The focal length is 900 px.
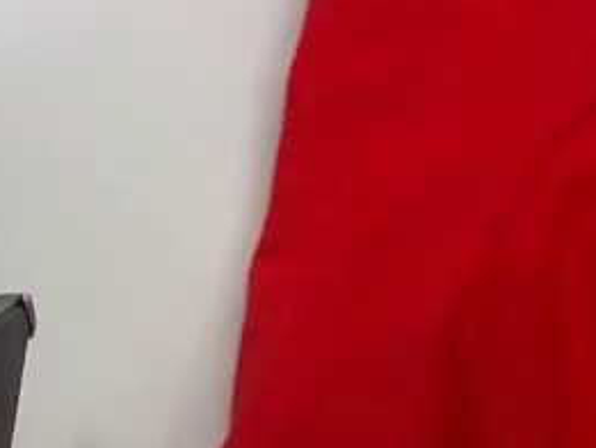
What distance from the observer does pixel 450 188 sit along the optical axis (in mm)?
133

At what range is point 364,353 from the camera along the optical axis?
0.382 feet

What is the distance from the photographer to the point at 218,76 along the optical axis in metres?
0.15

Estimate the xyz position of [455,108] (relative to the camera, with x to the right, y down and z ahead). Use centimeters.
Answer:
(2.4, -1.8, 14.2)

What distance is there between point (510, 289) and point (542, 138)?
28mm

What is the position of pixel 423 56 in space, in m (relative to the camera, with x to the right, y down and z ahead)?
(0.020, -0.027, 0.147)

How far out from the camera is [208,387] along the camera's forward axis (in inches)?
4.79

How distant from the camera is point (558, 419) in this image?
0.365 ft

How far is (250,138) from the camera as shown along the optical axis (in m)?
0.15

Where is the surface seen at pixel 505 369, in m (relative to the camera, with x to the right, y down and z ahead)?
(0.026, 0.018, 0.115)

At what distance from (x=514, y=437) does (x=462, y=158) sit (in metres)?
0.04

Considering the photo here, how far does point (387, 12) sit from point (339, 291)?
0.05 metres

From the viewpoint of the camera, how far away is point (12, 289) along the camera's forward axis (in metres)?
0.13

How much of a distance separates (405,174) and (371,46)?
2.6cm

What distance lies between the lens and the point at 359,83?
14.5 centimetres

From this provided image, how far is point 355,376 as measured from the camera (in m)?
0.12
